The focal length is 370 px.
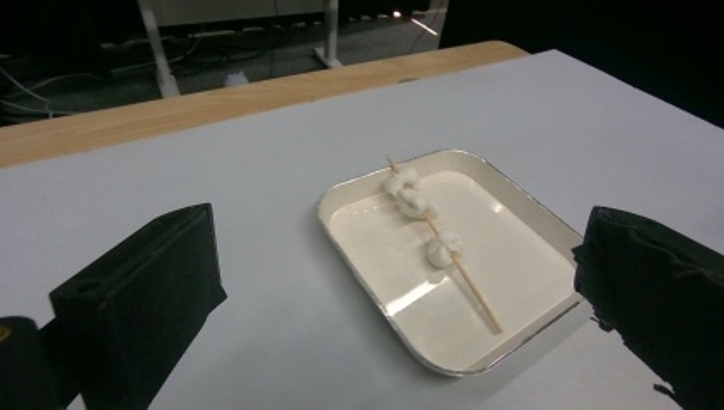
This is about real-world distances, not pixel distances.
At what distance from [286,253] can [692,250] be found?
210 millimetres

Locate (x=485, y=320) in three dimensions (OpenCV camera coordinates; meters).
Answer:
(0.073, 0.068, 0.218)

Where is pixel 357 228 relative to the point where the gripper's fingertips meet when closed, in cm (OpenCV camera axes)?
(-1.3, 0.8, 14.7)

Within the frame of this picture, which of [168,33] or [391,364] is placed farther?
[168,33]

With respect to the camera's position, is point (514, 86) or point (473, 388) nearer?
point (473, 388)

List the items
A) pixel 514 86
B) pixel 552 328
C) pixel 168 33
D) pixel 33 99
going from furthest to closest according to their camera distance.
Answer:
1. pixel 168 33
2. pixel 33 99
3. pixel 514 86
4. pixel 552 328

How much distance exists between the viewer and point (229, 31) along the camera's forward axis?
74.03 inches

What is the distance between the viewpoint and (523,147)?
0.35 metres

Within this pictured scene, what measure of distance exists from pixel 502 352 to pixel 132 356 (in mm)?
188

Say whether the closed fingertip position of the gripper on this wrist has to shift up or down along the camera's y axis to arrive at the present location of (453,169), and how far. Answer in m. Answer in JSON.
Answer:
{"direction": "up", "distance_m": 0.037}

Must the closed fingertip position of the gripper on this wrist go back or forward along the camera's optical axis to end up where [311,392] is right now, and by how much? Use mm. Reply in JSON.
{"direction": "forward", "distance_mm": 70}

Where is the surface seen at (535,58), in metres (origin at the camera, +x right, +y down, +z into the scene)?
(0.241, -0.204, 0.514)

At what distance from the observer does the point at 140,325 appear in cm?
6.4

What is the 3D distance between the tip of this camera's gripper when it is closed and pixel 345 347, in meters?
0.11

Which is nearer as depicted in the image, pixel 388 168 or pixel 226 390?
pixel 226 390

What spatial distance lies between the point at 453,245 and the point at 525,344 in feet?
0.23

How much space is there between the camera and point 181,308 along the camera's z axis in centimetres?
7.6

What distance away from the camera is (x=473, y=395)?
0.621 feet

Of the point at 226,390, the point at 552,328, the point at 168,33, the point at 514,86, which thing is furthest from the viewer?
the point at 168,33

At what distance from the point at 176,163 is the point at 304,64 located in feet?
5.38

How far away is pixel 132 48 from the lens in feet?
5.45

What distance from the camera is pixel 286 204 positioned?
0.900ft

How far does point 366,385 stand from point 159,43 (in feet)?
5.35

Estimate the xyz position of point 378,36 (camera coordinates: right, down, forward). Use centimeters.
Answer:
(9.2, -96.4, 211.1)

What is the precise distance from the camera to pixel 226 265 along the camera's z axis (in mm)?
231

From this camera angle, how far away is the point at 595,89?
1.511 ft

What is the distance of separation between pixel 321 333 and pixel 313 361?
16mm
